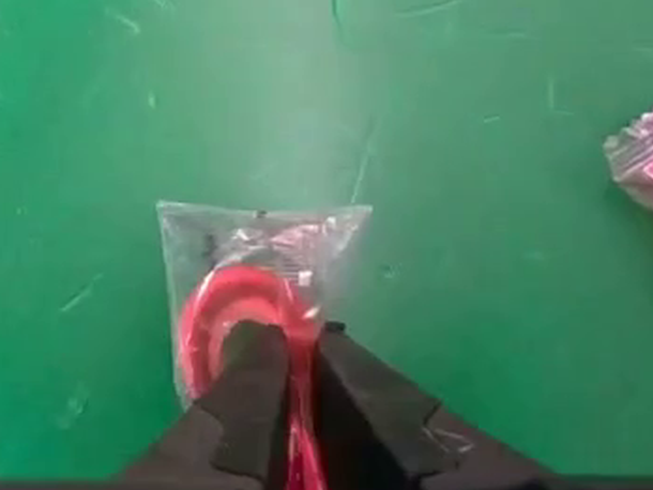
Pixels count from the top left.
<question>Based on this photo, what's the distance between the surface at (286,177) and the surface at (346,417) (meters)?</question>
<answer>The distance of the surface at (286,177) from the surface at (346,417) is about 0.055 meters.</answer>
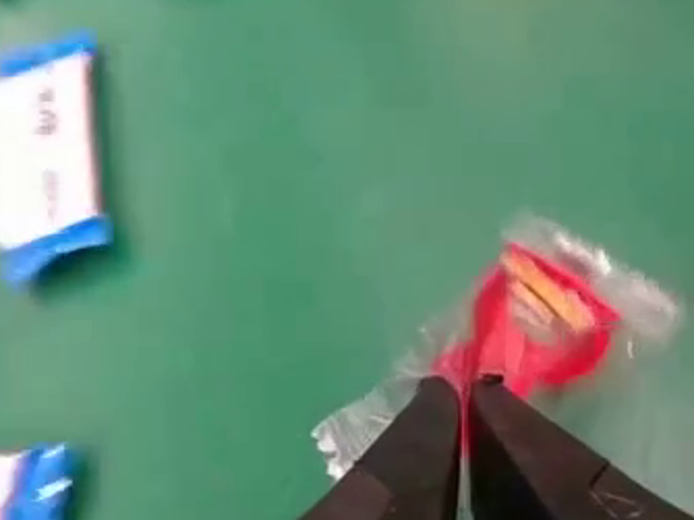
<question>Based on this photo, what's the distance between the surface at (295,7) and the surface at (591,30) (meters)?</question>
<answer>The distance of the surface at (295,7) from the surface at (591,30) is about 0.098 meters.</answer>
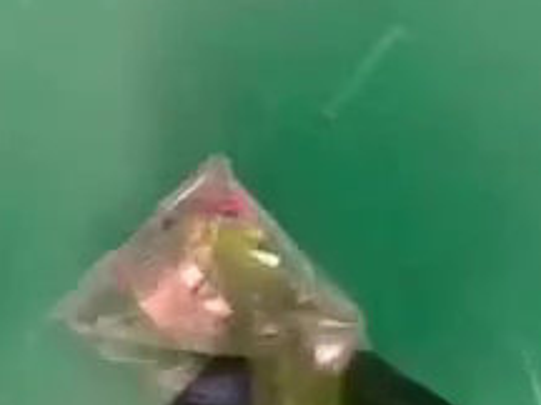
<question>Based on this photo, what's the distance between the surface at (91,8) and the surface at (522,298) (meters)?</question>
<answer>The distance of the surface at (91,8) from the surface at (522,298) is about 0.066 meters.</answer>
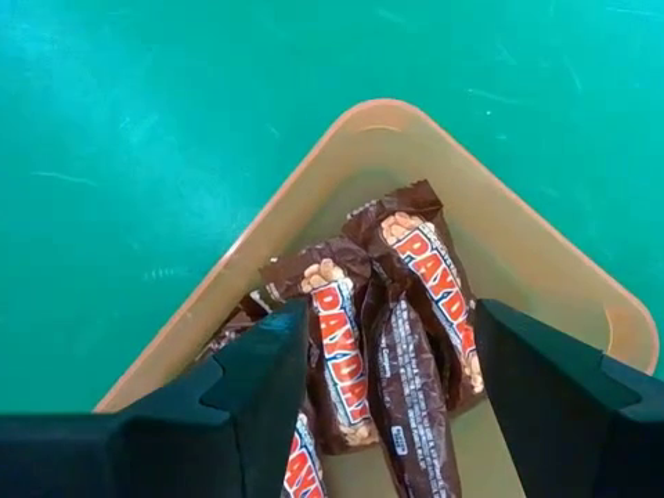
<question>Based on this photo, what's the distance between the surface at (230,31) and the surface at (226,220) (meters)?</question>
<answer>The distance of the surface at (230,31) from the surface at (226,220) is about 0.084 meters.</answer>
